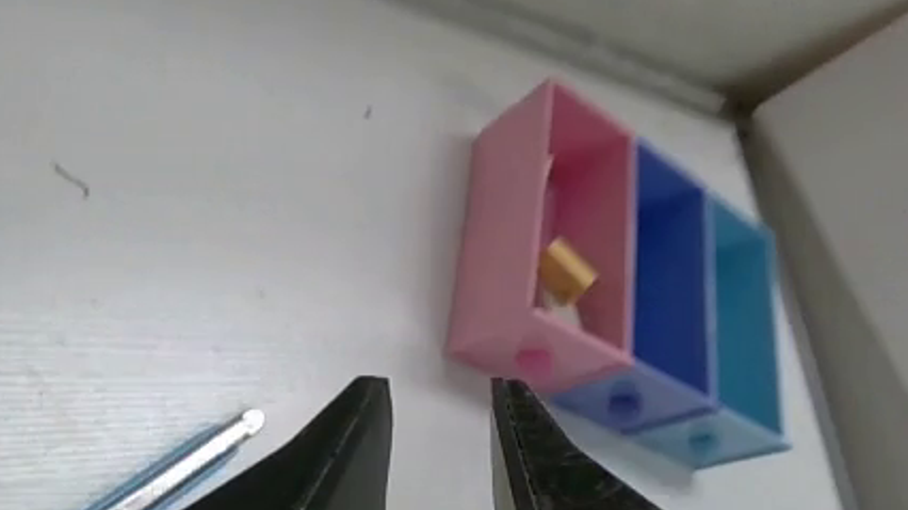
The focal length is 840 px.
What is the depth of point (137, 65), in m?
0.40
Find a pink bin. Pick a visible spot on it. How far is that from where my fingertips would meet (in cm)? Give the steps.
Where the fingertips would meet: pixel (437, 393), depth ≈ 14.9 cm
Pink bin: pixel (529, 178), depth ≈ 46.8 cm
Forward = object depth - fingertip depth = 46.8 - 14.9 = 31.9 cm
Right of the fingertips ≈ 3.9 cm
Down from the fingertips ≈ -8.6 cm
Straight-line distance = √(forward² + right² + down²) = √(31.9² + 3.9² + (-8.6)²) = 33.3 cm
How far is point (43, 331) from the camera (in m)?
0.33
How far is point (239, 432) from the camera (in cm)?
37.1
